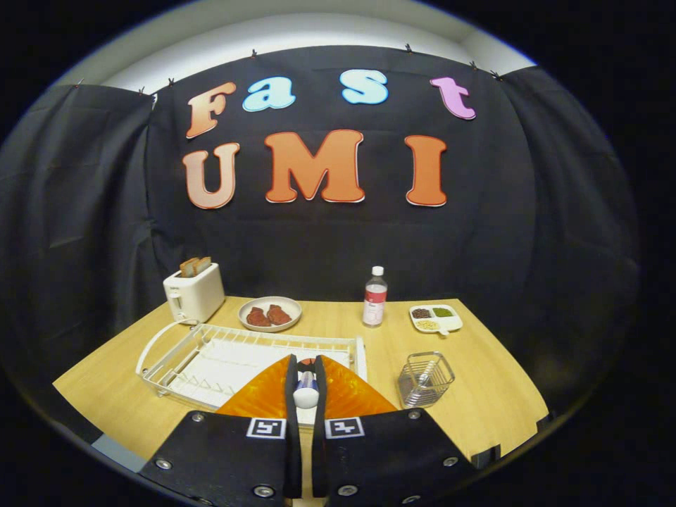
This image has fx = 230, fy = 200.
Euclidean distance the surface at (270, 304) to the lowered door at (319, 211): No lowered door visible
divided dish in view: Yes
